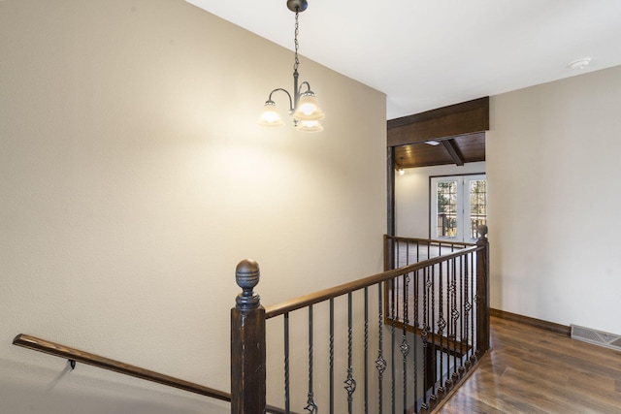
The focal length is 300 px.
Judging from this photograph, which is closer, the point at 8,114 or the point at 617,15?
the point at 8,114

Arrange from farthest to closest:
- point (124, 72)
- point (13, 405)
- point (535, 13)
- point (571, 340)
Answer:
point (571, 340), point (535, 13), point (124, 72), point (13, 405)

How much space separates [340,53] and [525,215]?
8.54 feet

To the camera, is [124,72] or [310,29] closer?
[124,72]

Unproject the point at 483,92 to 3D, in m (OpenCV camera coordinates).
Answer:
(1.99, -1.32, 3.43)

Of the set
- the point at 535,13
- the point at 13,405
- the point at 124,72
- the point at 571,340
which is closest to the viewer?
the point at 13,405

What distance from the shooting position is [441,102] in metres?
3.79

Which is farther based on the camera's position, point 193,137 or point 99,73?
point 193,137

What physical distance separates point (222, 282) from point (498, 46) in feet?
9.35

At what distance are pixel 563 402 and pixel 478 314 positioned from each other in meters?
0.78

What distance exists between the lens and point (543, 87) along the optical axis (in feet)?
10.2

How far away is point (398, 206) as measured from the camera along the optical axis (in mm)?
9016

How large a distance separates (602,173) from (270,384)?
3526 mm

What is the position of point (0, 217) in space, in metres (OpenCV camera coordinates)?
(-1.41, 0.05, 1.36)

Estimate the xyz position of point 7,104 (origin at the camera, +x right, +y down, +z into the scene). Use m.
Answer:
(-1.40, -0.47, 1.38)

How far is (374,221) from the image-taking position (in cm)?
333

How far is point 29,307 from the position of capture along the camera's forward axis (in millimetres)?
1427

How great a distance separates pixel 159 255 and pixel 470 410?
86.3 inches

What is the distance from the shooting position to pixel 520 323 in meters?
3.24

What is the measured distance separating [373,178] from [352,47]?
136 cm

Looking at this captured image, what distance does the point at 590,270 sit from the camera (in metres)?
2.86

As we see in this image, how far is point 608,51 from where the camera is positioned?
2504 mm

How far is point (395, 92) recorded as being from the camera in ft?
11.3
